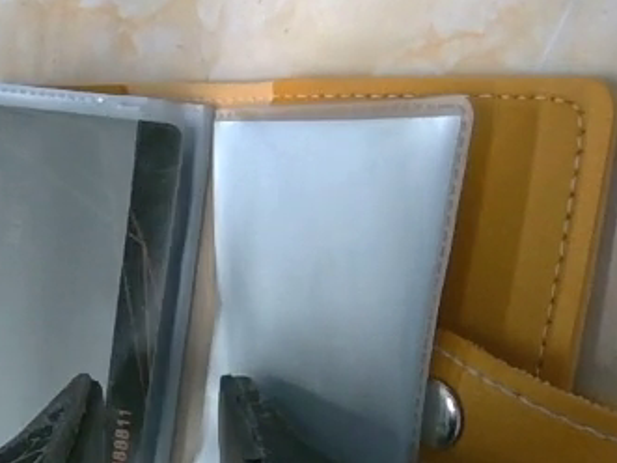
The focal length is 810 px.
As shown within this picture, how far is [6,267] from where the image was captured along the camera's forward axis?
160 mm

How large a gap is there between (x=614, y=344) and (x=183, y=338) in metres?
0.081

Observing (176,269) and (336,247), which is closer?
(336,247)

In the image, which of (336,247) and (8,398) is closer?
(336,247)

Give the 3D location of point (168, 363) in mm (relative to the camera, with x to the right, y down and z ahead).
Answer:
(-28, 27, 160)

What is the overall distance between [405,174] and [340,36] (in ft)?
0.114

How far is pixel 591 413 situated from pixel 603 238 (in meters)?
0.024

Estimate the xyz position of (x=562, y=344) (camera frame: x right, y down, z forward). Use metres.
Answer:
(0.035, 0.016, 0.117)

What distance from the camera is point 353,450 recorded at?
0.131 meters

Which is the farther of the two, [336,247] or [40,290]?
[40,290]

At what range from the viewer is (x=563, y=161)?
119 millimetres

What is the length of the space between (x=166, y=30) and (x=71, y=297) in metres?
0.061

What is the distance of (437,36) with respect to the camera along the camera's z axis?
5.34 inches

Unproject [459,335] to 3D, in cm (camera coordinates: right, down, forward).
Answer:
(2.2, 1.6, 12.5)

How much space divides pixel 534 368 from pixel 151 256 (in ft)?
0.245

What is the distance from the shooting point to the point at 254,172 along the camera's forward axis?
14.8cm

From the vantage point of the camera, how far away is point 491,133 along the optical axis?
0.125 metres

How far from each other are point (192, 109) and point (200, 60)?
14 mm

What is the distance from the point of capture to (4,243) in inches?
6.33

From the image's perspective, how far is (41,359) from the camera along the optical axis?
0.523 feet

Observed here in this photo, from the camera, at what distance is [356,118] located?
133 mm
